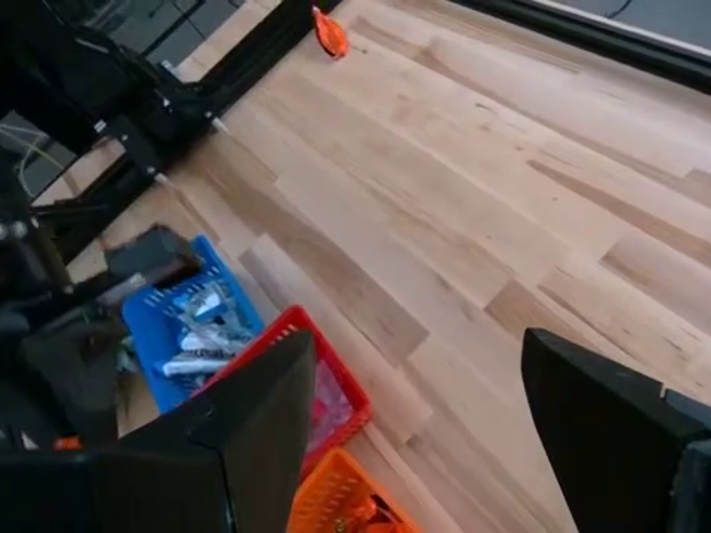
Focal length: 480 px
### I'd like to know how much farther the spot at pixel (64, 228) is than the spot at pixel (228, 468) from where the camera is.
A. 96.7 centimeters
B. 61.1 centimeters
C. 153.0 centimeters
B

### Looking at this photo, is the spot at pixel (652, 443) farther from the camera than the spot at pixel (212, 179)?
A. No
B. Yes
A

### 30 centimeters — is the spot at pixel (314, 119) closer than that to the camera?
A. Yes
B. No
B

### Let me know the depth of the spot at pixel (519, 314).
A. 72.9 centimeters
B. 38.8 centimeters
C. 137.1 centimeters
B

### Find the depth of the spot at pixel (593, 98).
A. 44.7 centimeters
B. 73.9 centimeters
A

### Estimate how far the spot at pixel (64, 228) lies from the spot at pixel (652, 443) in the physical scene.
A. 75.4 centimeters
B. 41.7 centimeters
A

